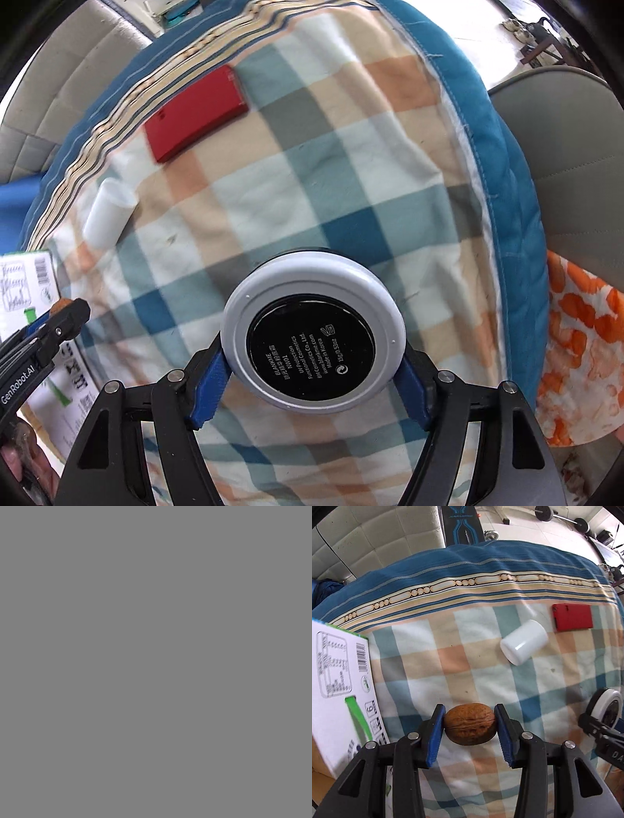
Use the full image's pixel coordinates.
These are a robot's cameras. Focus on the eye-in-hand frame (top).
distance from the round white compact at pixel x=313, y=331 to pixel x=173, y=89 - 16 cm
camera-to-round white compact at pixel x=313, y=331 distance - 8 cm
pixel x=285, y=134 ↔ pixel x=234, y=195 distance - 4 cm
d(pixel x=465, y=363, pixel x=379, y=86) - 16 cm
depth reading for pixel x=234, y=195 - 12 cm
